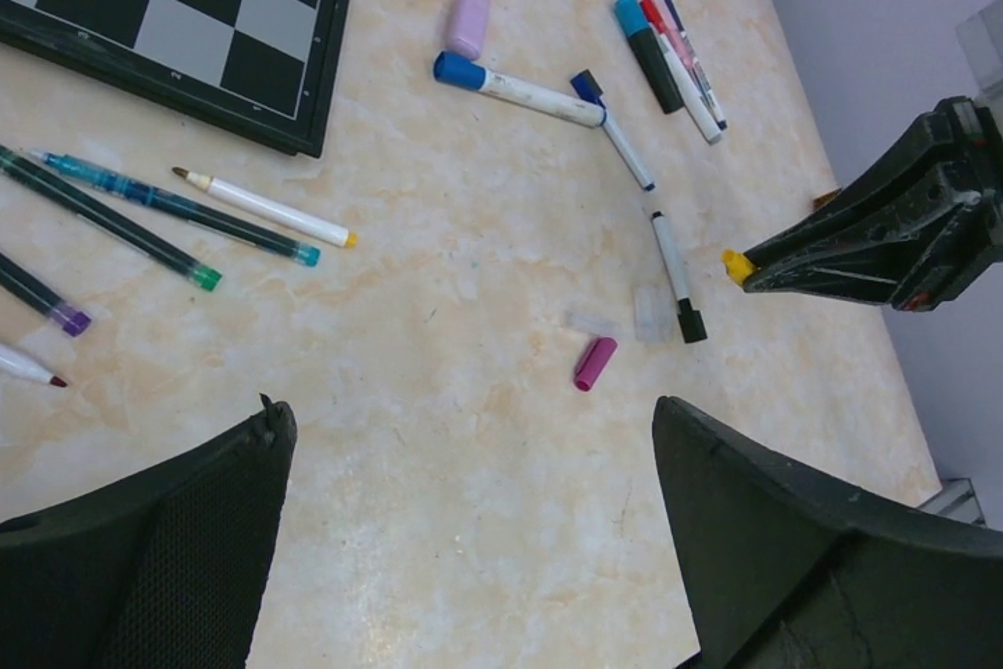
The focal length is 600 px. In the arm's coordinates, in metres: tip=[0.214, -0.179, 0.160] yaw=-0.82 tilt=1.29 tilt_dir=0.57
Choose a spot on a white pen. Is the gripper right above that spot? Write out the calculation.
White pen: pixel (252, 202)
Going straight down, the gripper lands at: (291, 480)
Offset right in the image: about -0.037 m
Offset up in the image: about 0.123 m
Image right, in the arm's axes = (cos(yaw), sin(yaw)) = (cos(-0.82), sin(-0.82)) = (0.682, -0.731)
Image up, in the arm's axes = (-sin(yaw), cos(yaw)) = (0.731, 0.682)
Move = offset right * image right + offset up * image up = -0.037 * (0.682, -0.731) + 0.123 * (0.731, 0.682) = (0.065, 0.111) m
New position = tip + move = (0.214, -0.179) + (0.065, 0.111) = (0.279, -0.068) m
Distance to move = sqrt(0.065^2 + 0.111^2) = 0.129 m
Lined up (within 0.02 m)? 0.129 >= 0.02, so no
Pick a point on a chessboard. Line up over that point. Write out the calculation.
Chessboard: pixel (231, 59)
Going straight down, the gripper lands at: (291, 480)
Offset right in the image: about -0.060 m
Offset up in the image: about 0.185 m
Image right, in the arm's axes = (cos(yaw), sin(yaw)) = (cos(-0.82), sin(-0.82)) = (0.682, -0.731)
Image up, in the arm's axes = (-sin(yaw), cos(yaw)) = (0.731, 0.682)
Move = offset right * image right + offset up * image up = -0.060 * (0.682, -0.731) + 0.185 * (0.731, 0.682) = (0.094, 0.170) m
New position = tip + move = (0.214, -0.179) + (0.094, 0.170) = (0.308, -0.009) m
Distance to move = sqrt(0.094^2 + 0.170^2) = 0.194 m
Lined up before the move (within 0.02 m)? 0.194 >= 0.02, so no
